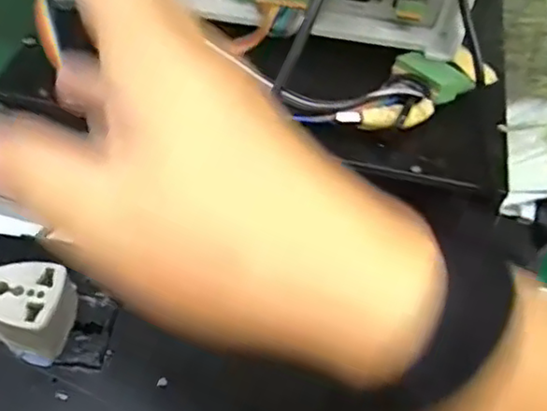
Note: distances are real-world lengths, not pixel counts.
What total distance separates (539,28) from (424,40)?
0.20m

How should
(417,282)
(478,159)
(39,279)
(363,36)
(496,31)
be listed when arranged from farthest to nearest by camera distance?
(496,31) > (363,36) > (478,159) > (39,279) > (417,282)

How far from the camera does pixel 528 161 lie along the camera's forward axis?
1.451 ft

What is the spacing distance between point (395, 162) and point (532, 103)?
179 mm

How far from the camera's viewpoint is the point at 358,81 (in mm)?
391

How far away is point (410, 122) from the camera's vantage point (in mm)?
347

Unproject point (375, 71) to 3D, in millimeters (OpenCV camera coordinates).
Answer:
(62, -82, 387)

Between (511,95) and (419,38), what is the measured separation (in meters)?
0.15

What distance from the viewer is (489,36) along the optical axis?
1.389ft

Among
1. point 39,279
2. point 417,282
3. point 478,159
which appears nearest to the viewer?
point 417,282

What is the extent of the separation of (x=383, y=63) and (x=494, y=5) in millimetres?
116

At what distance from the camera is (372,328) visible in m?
0.14

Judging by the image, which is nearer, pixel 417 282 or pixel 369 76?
pixel 417 282

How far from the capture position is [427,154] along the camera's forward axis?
1.147 feet

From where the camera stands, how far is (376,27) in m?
0.38

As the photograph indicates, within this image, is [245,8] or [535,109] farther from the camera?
[535,109]

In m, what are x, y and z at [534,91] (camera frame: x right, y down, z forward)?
(0.196, -0.086, 0.479)

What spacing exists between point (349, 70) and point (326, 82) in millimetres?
16

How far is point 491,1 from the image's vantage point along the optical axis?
443mm

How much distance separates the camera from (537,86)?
48.0 cm

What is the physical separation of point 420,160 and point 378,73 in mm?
71

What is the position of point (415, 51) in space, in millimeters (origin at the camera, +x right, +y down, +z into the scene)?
(85, -92, 379)
